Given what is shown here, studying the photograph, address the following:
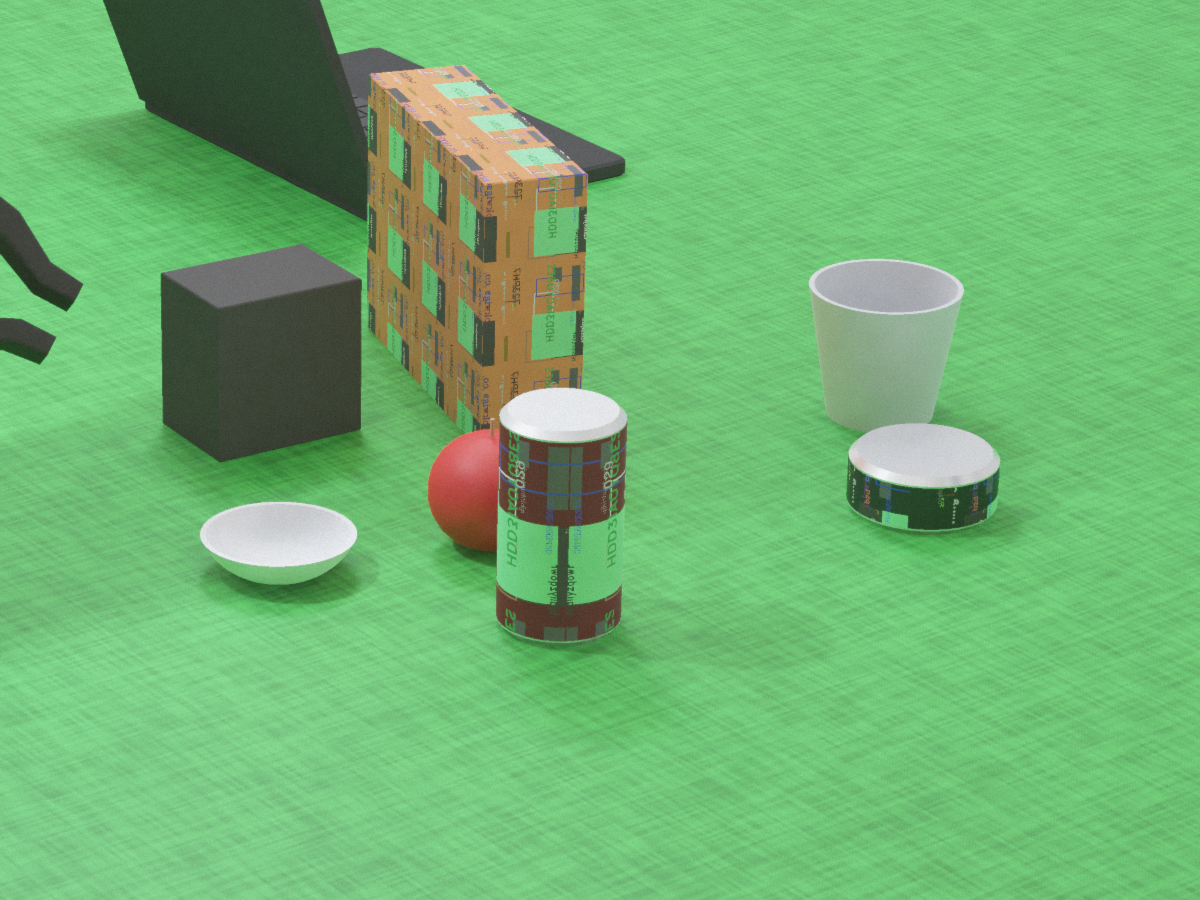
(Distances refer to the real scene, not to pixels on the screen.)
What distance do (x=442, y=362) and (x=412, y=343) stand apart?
0.055 metres

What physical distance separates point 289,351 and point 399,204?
153 mm

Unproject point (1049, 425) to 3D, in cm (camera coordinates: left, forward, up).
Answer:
(-26.6, 247.8, 1.4)

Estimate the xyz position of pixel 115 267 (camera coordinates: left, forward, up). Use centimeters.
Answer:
(31.0, 267.7, 11.7)

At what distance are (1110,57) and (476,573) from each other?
1.048 m

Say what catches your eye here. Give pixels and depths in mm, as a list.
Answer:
- can (923, 479): 2313 mm
- cup (883, 339): 2425 mm

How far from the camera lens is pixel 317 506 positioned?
228.8 cm

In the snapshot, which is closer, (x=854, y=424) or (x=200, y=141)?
(x=854, y=424)

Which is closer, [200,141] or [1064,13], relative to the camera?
[200,141]

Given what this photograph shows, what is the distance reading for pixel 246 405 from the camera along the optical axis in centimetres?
239.0

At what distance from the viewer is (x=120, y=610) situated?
7.251 feet

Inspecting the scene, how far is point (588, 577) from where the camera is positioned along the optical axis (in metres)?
2.168

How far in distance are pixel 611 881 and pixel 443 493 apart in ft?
1.208

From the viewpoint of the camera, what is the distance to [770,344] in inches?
101.78

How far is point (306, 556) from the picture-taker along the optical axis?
7.445ft

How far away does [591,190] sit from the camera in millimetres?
2836

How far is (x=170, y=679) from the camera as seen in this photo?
213.7 centimetres

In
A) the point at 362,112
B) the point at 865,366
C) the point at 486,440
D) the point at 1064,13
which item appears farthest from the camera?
the point at 1064,13
